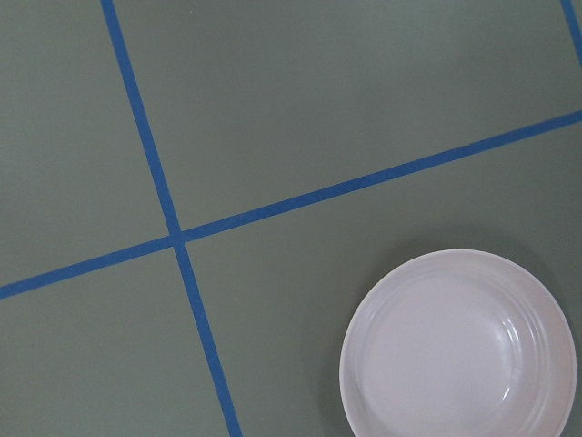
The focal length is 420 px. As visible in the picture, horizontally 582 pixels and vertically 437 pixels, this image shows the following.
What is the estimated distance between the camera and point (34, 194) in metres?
0.357

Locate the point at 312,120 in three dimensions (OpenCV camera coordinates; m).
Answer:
(0.019, -0.088, 0.373)

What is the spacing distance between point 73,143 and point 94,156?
0.021 meters

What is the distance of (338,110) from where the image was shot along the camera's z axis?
1.230 ft

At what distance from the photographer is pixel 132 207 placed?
361 mm

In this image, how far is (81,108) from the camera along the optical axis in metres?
0.362

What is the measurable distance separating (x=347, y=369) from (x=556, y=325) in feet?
0.600

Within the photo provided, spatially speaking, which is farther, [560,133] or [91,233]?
[560,133]

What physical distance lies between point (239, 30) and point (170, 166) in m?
0.135

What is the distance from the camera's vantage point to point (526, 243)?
37.9 centimetres

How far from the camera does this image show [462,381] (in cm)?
36.6

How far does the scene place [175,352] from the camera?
1.174ft

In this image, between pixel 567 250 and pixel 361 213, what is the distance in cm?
19.1

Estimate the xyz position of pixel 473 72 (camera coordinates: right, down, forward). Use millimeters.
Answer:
(166, -134, 383)

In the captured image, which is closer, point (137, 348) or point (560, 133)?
point (137, 348)

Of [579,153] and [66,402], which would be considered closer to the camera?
[66,402]

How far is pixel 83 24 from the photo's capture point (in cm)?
36.5

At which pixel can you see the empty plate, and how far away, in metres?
(459, 351), 0.367 metres
